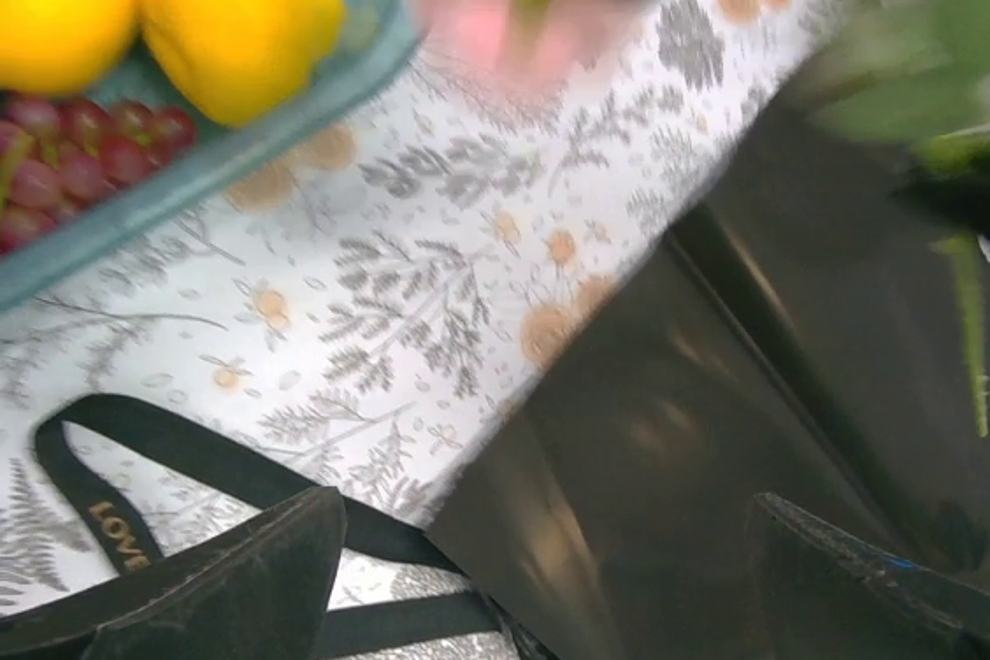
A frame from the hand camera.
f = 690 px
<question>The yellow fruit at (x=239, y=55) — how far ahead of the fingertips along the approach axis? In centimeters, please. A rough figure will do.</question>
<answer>Around 20 cm</answer>
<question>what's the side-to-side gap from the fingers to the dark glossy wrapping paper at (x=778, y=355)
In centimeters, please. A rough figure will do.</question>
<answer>16 cm to the right</answer>
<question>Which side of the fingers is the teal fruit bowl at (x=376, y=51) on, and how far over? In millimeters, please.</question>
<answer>70 mm to the left</answer>
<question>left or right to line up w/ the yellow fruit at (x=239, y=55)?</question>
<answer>Left</answer>
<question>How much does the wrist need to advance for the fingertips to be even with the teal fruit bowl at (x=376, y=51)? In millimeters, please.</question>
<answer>Around 214 mm</answer>
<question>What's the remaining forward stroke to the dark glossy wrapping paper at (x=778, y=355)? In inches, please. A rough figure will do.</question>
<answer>Around 11 in</answer>
